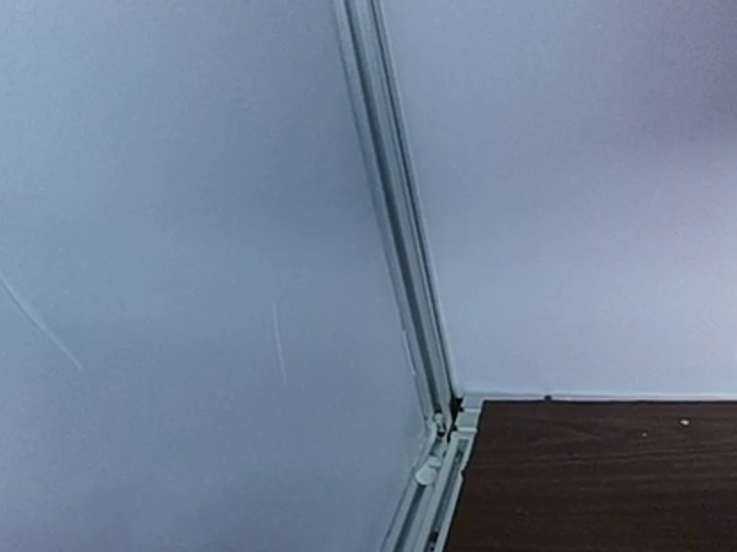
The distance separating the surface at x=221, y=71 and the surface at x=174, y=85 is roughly 45 millimetres.
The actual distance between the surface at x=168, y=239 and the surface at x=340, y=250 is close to 192 millimetres.
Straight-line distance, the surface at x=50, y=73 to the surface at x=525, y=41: 360 millimetres.
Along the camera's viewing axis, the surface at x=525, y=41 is 449 millimetres out.
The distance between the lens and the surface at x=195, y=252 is 309 millimetres.
